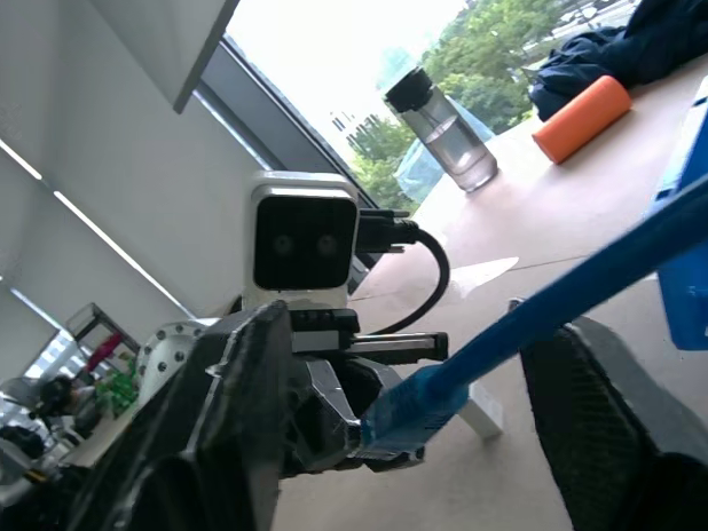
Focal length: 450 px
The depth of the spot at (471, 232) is 56.8 centimeters.
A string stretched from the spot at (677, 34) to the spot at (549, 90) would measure 14.8 centimeters.
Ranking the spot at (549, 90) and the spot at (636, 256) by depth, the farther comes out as the spot at (549, 90).
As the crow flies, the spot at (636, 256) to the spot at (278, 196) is 14.1 centimeters.
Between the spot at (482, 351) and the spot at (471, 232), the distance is 50.8 centimeters.
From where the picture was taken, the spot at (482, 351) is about 7.9 centimeters away.
